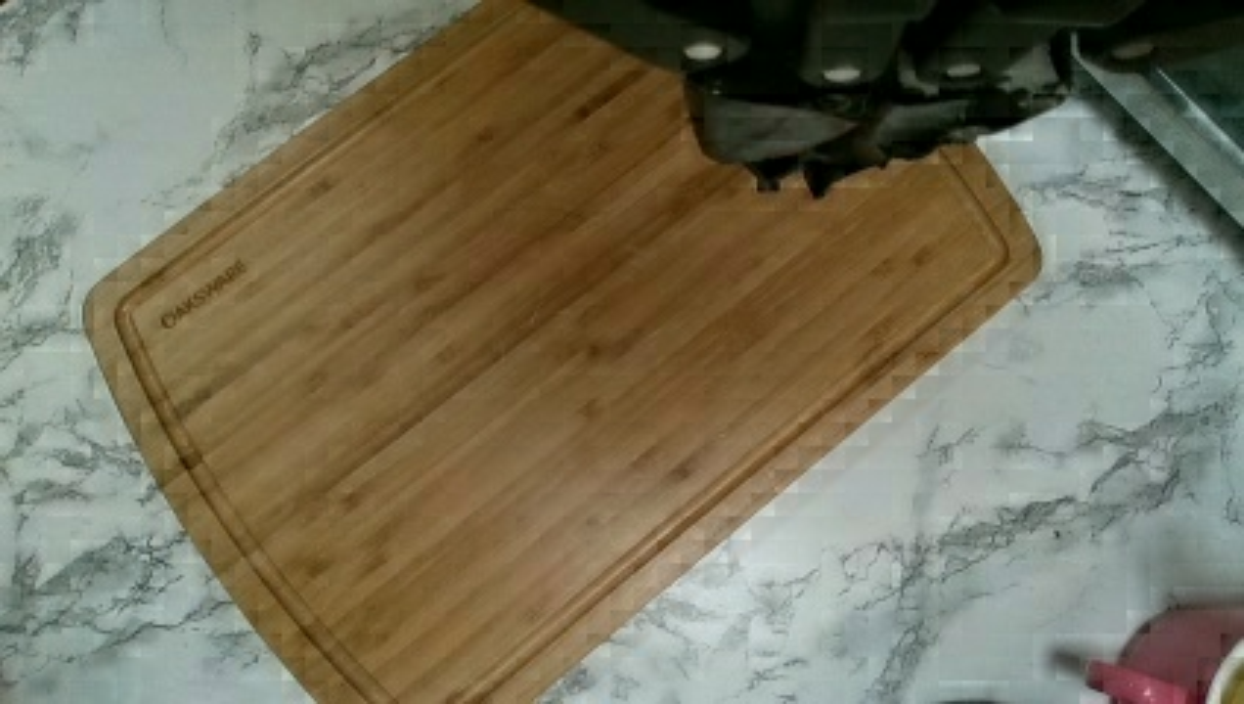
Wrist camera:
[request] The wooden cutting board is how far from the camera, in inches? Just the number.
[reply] 17.5
